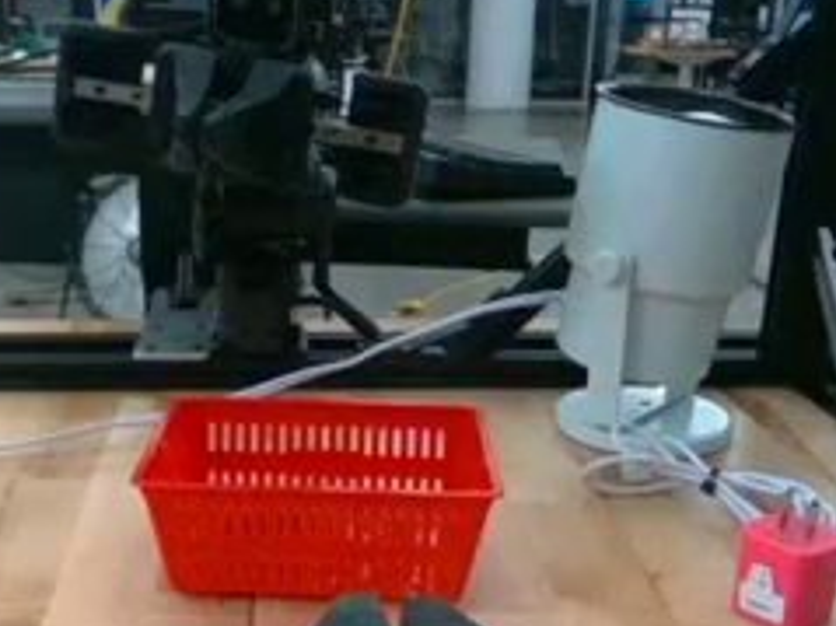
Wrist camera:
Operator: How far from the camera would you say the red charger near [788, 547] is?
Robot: Approximately 47.8 centimetres.
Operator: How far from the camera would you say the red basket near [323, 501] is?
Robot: Approximately 49.0 centimetres.
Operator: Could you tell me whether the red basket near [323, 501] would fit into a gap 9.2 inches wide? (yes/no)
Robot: yes
